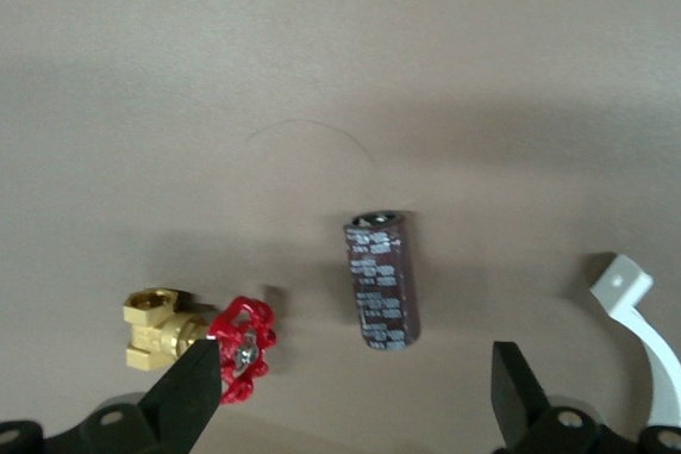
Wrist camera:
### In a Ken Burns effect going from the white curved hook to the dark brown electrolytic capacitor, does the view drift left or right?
left

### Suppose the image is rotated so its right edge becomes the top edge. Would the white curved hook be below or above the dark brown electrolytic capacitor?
above

